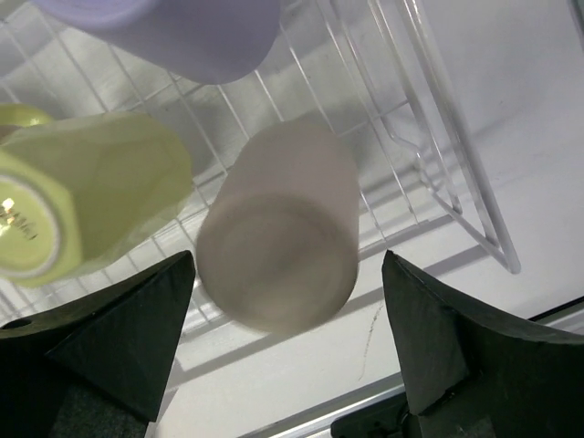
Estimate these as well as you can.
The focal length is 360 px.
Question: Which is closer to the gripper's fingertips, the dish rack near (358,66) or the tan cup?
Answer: the tan cup

